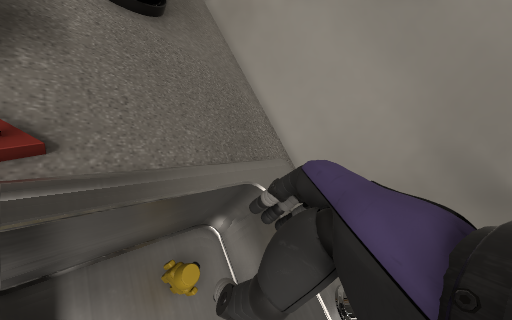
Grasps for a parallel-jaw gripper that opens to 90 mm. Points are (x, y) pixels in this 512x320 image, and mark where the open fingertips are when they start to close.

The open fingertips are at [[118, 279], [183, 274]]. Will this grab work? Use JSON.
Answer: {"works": false, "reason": "finger_hits_object"}

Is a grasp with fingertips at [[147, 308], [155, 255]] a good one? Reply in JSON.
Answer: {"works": false, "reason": "misses"}

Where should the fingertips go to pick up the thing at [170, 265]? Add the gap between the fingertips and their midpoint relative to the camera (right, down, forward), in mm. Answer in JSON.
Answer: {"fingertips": [[160, 285], [201, 267]], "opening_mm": 61, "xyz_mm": [-111, 174, 281]}

